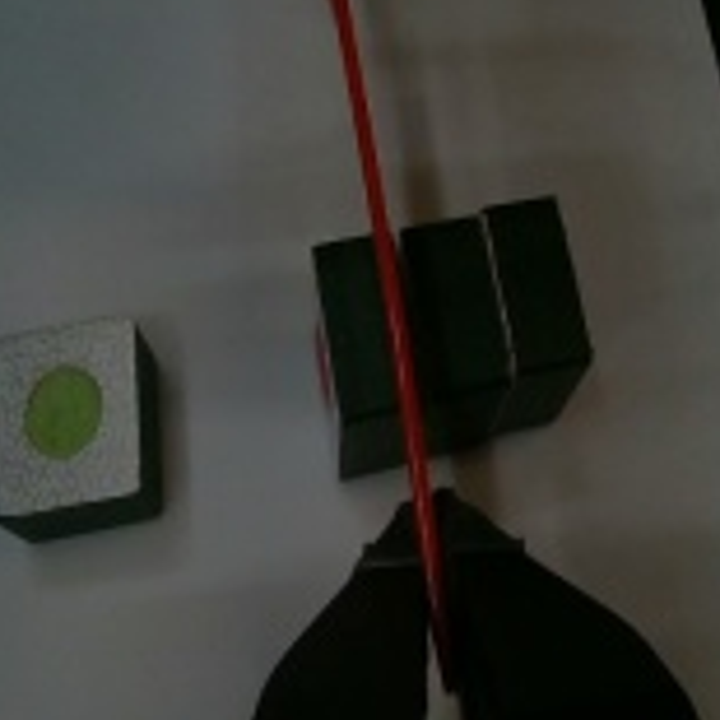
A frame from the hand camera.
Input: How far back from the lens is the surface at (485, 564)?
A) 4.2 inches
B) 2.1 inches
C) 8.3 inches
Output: A
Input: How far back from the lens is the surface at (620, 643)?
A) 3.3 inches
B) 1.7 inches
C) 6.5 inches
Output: A
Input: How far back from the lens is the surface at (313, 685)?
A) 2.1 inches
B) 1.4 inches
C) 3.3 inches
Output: C
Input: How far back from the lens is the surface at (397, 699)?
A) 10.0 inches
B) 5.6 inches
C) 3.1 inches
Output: C
